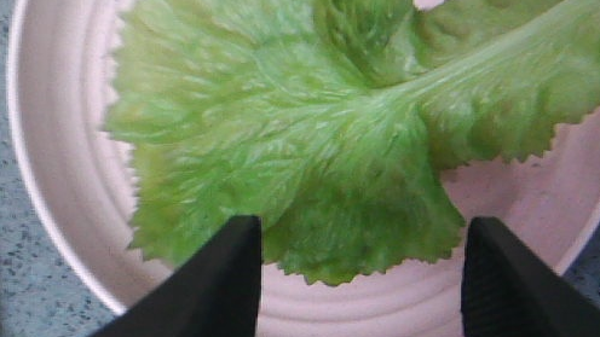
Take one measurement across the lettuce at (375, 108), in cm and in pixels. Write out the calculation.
Real size ≈ 14.4 cm
Edges: (114, 82), (553, 127)
Size in pixels = √((553 − 114)² + (127 − 82)²) = 441 px
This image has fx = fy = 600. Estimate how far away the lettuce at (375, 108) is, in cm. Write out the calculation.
Depth = focal length × real size / size in pixels = 600 × 14.4 / 441 = 19.6 cm
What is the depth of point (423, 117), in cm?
18.4
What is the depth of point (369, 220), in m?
0.185
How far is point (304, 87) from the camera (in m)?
0.186
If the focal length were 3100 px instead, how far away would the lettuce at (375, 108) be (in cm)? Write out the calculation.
Depth = focal length × real size / size in pixels = 3100 × 14.4 / 441 = 101.2 cm
